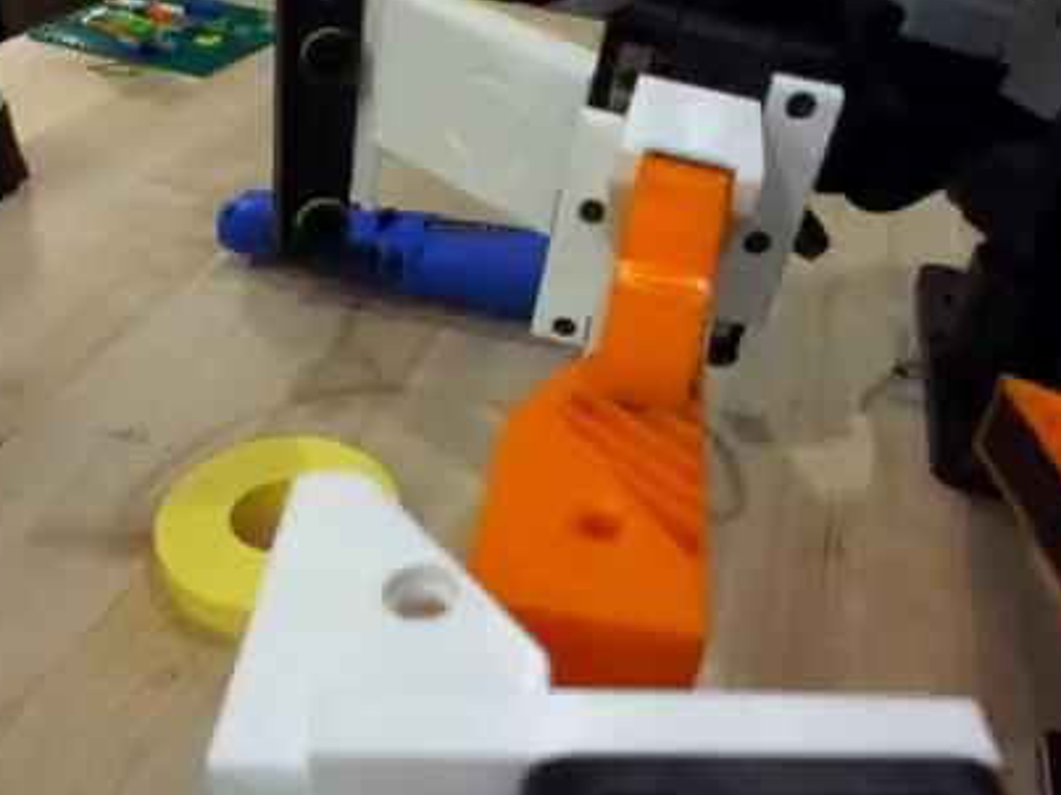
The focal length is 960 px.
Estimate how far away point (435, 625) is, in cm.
12.3
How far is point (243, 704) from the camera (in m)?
0.132
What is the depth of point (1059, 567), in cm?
17.1
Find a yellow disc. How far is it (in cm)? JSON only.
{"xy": [219, 509], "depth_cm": 35.5}
